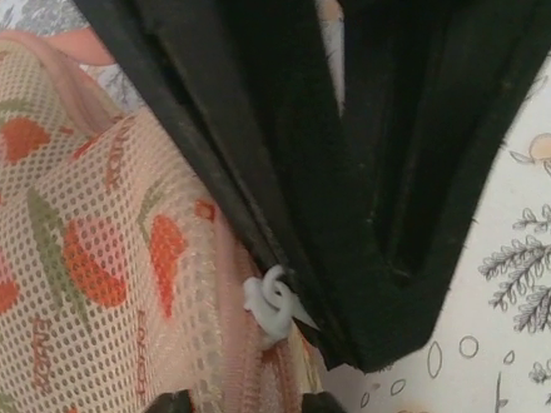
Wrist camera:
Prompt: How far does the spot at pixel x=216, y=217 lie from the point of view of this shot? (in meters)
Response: 0.092

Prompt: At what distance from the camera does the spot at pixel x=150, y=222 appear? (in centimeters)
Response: 10.8

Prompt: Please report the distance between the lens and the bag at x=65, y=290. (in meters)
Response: 0.145

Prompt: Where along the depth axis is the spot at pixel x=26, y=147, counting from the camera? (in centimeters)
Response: 16.0

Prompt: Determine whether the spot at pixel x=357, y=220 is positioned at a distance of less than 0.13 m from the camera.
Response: Yep.

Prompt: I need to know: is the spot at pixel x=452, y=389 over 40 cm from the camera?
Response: Nope.

